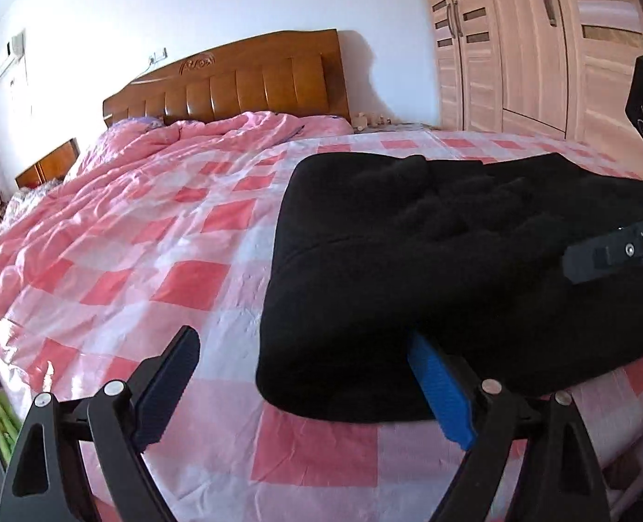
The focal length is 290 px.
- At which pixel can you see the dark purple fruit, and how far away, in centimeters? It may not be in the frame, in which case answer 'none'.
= none
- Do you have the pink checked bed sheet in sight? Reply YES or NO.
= YES
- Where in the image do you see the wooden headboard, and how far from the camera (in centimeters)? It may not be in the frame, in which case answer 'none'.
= (236, 83), 140.2cm
